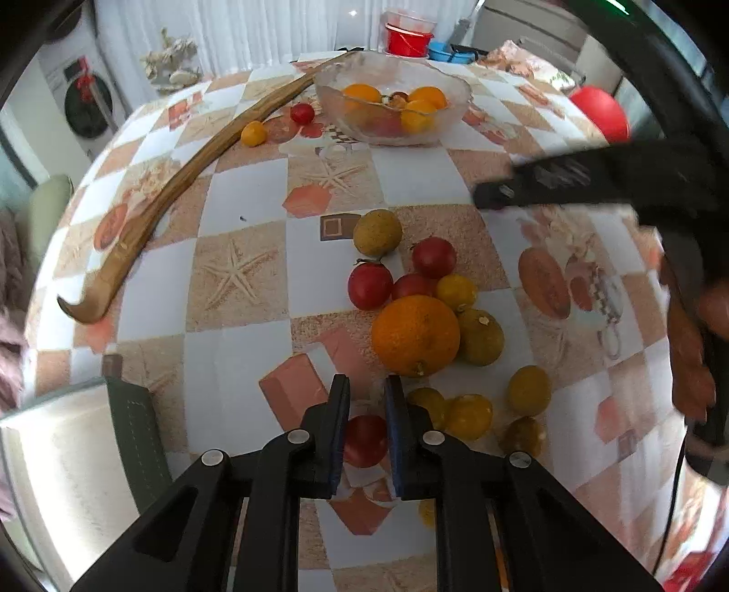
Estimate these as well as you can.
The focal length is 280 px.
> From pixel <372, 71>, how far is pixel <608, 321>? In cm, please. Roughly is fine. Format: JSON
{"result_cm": 30}
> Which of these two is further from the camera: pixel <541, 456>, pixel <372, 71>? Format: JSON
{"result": "pixel <372, 71>"}
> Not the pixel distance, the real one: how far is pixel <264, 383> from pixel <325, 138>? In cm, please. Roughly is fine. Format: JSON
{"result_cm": 19}
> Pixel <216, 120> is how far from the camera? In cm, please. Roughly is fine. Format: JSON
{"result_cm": 22}
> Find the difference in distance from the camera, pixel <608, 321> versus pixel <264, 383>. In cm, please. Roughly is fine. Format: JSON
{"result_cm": 2}
